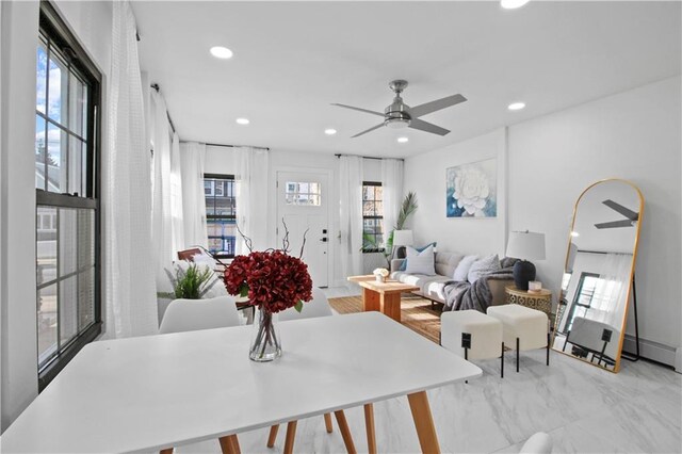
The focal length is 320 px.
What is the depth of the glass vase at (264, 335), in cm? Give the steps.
Edges: (270, 312), (260, 362)
Physical span ~ 19.1 cm
Apparent span = sqrt((270 - 260)**2 + (362 - 312)**2) = 51 px
Depth = focal length * physical span / apparent span = 320 * 19.1 / 51 = 119.8 cm
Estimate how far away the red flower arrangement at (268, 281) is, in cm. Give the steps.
Edges: (223, 280), (312, 280)
Physical span ~ 32.5 cm
Apparent span = 312 - 223 = 89 px
Depth = focal length * physical span / apparent span = 320 * 32.5 / 89 = 116.9 cm
